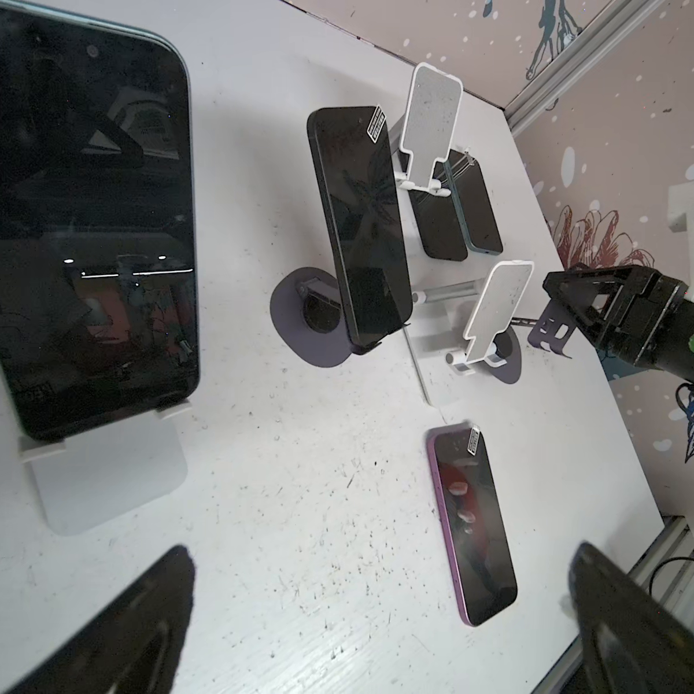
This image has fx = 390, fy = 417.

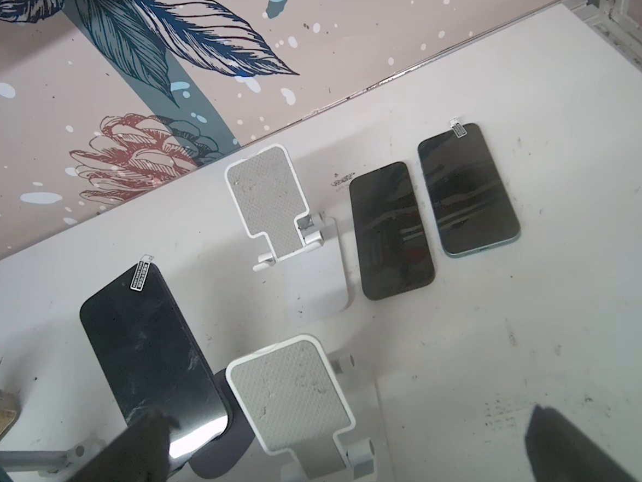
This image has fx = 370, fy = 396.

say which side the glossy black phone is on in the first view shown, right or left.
left
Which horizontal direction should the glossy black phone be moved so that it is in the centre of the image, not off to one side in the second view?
right
